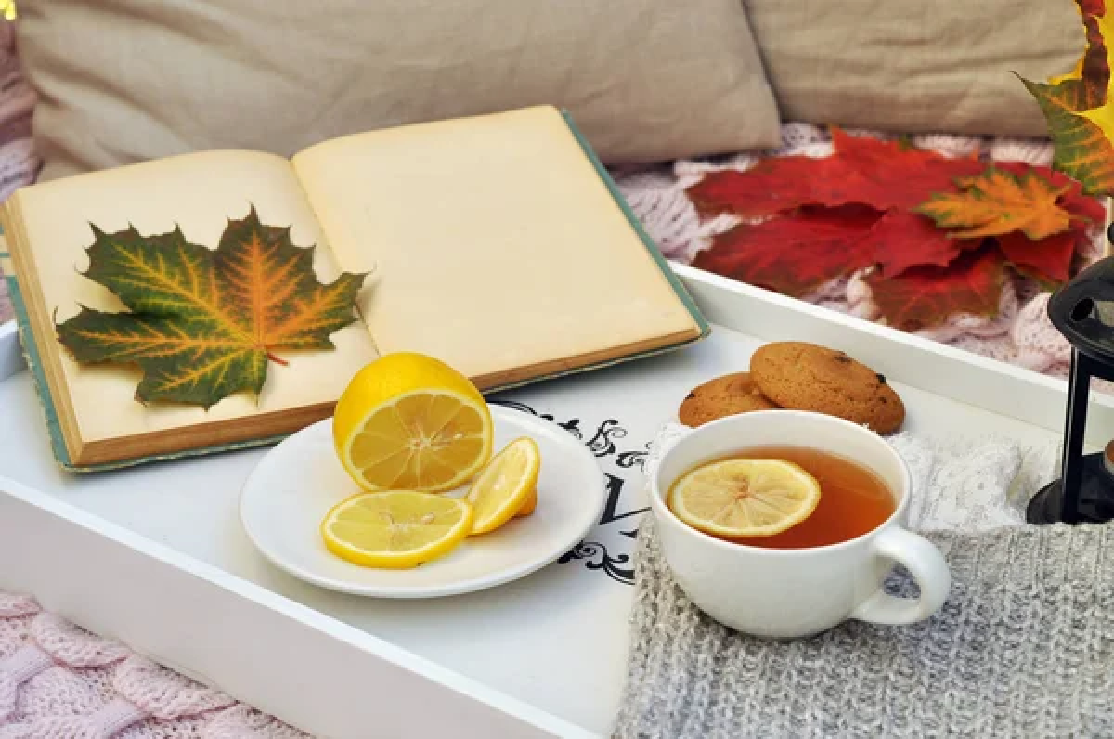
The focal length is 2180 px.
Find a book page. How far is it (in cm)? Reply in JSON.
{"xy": [487, 242], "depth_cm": 105.9}
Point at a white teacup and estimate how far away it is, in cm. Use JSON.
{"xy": [795, 570], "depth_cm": 78.8}
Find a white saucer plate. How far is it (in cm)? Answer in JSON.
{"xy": [470, 565], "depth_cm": 87.9}
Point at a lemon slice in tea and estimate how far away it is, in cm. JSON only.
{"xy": [745, 496], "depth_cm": 81.8}
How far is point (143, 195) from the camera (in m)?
1.071
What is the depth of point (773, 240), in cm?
115.6
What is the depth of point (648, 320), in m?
1.021
